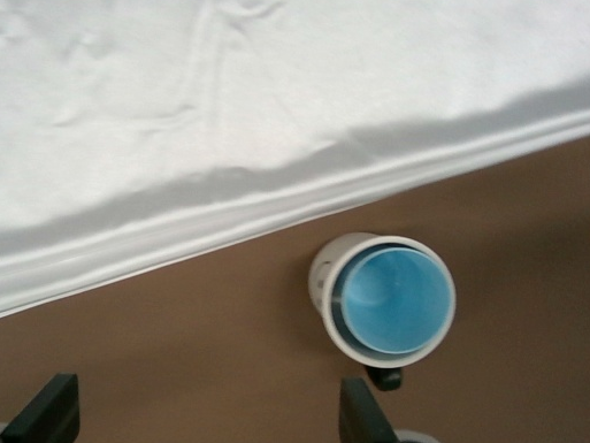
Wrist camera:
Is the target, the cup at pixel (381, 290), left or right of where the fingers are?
right
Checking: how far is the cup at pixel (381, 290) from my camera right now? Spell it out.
fifteen inches
